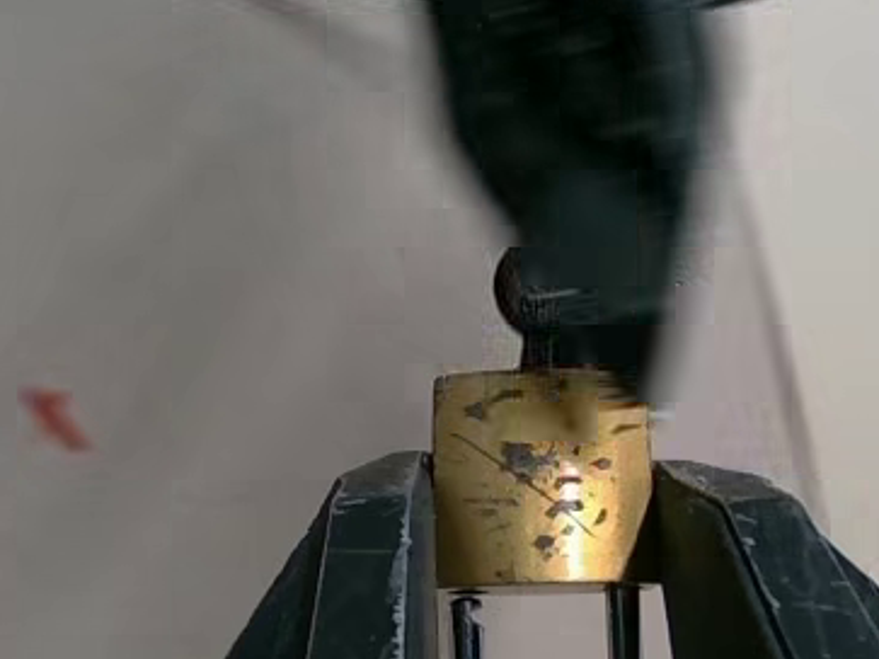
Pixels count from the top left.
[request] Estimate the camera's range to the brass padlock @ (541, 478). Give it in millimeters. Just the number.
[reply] 97
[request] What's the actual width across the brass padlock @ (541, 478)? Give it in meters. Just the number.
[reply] 0.023
